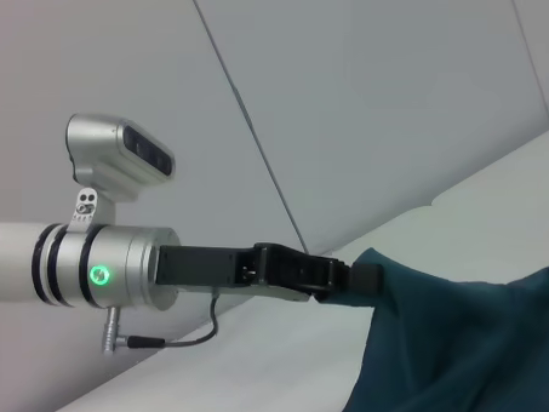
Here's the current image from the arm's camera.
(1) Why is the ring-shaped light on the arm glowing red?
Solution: It isn't red; the light on the arm is glowing green.
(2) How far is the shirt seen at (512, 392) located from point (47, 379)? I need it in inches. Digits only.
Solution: 21.6
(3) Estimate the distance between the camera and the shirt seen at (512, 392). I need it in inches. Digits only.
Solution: 18.4
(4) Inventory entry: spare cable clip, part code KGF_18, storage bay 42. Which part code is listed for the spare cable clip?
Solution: KGF_18
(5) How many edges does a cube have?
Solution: 12 edges
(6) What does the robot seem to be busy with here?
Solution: It seems to be holding or lifting a piece of cloth with its gripper.
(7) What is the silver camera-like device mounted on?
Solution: The robot arm, near its wrist
